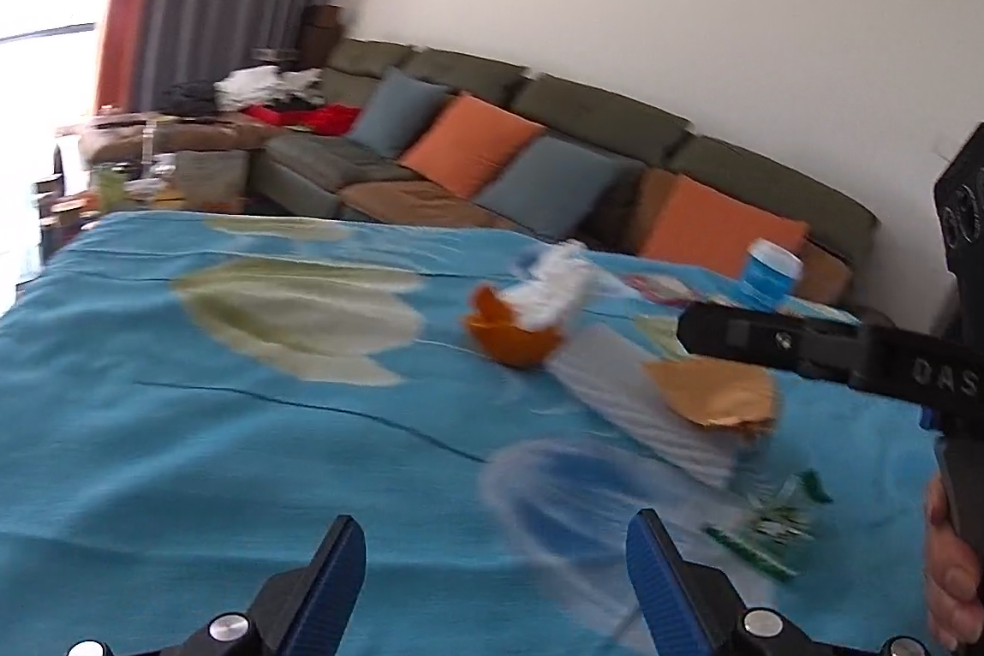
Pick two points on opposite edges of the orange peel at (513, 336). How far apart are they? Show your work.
True span ≈ 5.3 cm
Edges: (470, 312), (549, 357)
Span in pixels = sqrt((549 - 470)^2 + (357 - 312)^2) = 91 px
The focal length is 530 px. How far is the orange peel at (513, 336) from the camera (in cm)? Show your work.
Distance = focal length * true span / span in pixels = 530 * 5.3 / 91 = 30.9 cm
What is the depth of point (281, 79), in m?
2.494
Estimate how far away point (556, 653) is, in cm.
15.8
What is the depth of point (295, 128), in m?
2.146
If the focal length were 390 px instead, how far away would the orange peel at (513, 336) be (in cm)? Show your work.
Distance = focal length * true span / span in pixels = 390 * 5.3 / 91 = 22.7 cm
